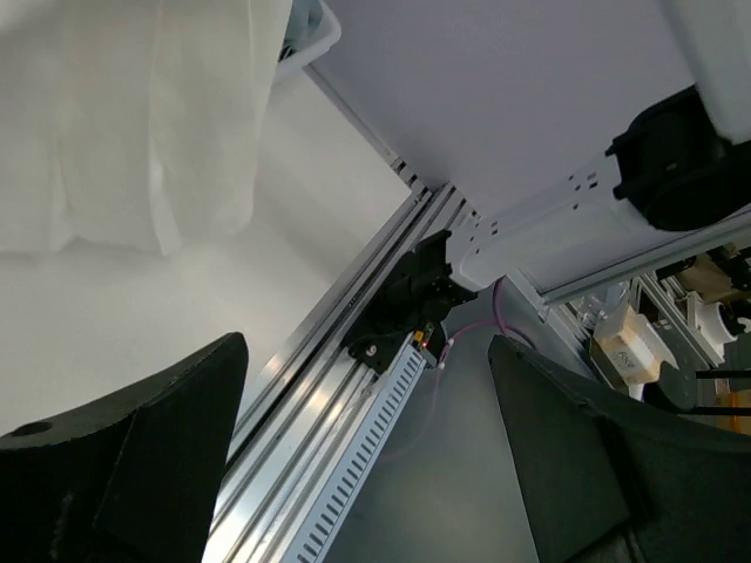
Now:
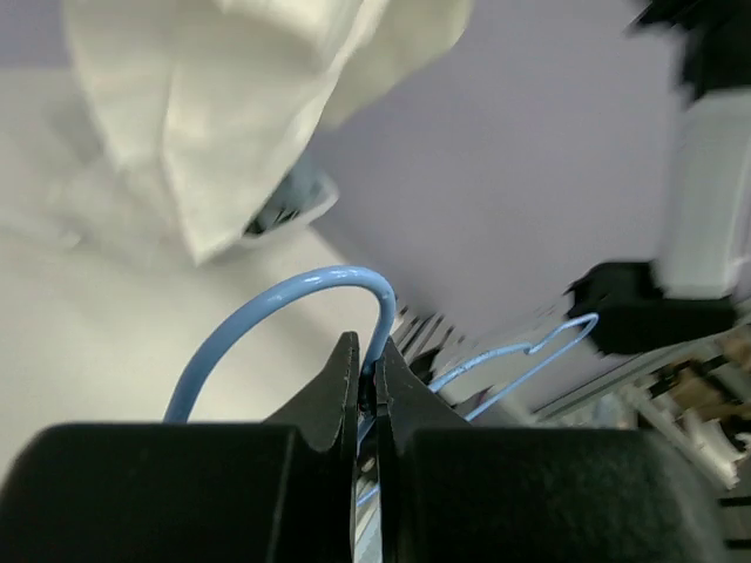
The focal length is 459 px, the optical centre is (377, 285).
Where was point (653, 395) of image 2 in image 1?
[660, 277]
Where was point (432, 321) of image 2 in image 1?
[444, 192]
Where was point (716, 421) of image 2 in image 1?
[717, 305]
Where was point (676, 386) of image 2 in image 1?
[688, 269]
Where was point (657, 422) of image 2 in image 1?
[660, 302]
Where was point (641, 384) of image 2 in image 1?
[651, 265]
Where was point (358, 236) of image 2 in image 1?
[364, 86]
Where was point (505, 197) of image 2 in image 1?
[549, 42]
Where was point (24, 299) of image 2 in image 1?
out of view
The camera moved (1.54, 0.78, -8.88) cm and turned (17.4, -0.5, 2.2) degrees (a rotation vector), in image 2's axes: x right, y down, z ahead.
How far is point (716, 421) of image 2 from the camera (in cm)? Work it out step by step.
In image 1: (717, 305)
Lens distortion: small
With the camera's turn undone = (717, 305) rotated by (-17.4, 0.5, -2.2) degrees = (747, 437)
Shift in x = 747 - 716 = 31 px
Pixels from centre = 747 - 377 = 370 px
Depth = (focal length * move right - pixels from centre * move ahead) / shift = (459 * 1.54 - 370 * (-8.88)) / 31 = (706.86 - (-3285.6)) / 31 = 3992.46 / 31 = 128.8 cm
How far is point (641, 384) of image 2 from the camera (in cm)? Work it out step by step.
In image 1: (651, 265)
Lens distortion: small
With the camera's turn undone = (651, 265) rotated by (-17.4, 0.5, -2.2) degrees = (667, 396)
Shift in x = 667 - 641 = 26 px
Pixels from centre = 667 - 377 = 290 px
Depth = (focal length * move right - pixels from centre * move ahead) / shift = (459 * 1.54 - 290 * (-8.88)) / 26 = (706.86 - (-2575.2)) / 26 = 3282.06 / 26 = 126.2 cm
